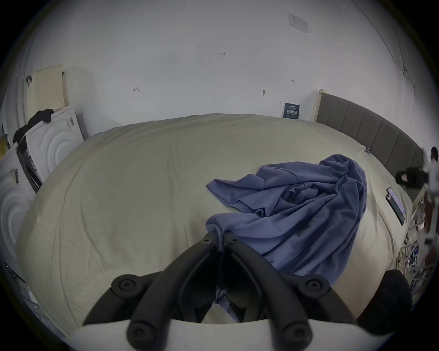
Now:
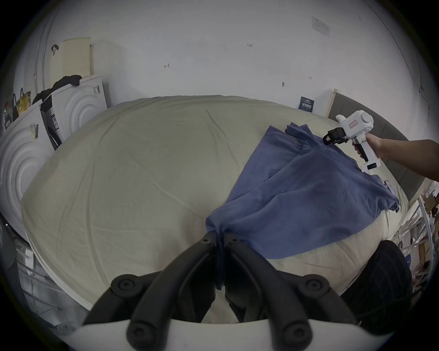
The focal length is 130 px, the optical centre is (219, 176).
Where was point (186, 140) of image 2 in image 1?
[137, 202]
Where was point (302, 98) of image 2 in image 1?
[286, 104]
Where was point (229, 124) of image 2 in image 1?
[194, 163]
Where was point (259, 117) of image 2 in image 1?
[235, 142]
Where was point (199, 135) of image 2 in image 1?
[154, 191]
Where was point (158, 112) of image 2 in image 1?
[120, 151]
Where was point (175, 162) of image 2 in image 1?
[123, 241]
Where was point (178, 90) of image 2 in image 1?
[150, 115]
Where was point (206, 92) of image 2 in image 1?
[180, 113]
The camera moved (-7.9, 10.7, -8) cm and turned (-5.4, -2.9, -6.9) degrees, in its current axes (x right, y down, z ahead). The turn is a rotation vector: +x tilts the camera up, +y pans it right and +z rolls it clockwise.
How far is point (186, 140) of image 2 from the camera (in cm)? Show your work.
Match in image 1: (137, 202)
Lens distortion: too large to triangulate
Estimated depth: about 33.0 cm
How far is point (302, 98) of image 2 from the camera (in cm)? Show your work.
Match in image 1: (286, 104)
Lens distortion: too large to triangulate
Estimated depth: about 91.9 cm
